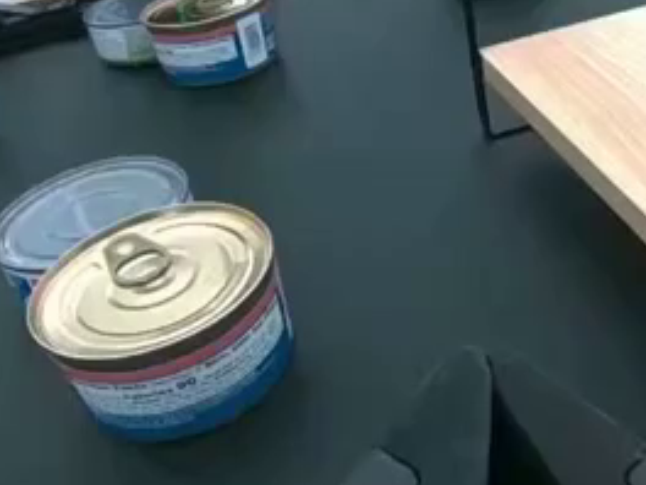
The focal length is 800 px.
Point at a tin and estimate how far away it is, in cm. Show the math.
Position in the image: (157, 319)
Edges: (51, 354), (281, 296)
Size in pixels = √((281 - 51)² + (354 - 296)²) = 237 px
Real size ≈ 7.5 cm
Distance = focal length × real size / size in pixels = 800 × 7.5 / 237 = 25.3 cm
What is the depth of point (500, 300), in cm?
30.3
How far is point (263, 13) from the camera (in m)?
0.515
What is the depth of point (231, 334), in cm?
25.6
